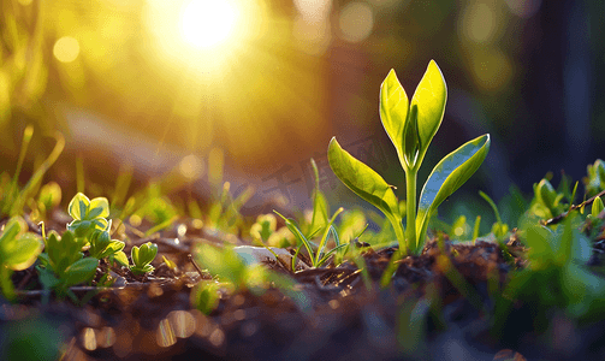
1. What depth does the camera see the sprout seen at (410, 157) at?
17.0 centimeters
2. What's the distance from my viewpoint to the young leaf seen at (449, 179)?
15.9 centimeters
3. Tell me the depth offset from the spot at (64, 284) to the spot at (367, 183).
3.4 centimeters
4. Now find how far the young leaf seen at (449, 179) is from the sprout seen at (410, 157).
1.9 centimeters
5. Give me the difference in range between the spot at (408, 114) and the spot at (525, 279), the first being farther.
4.7 centimeters
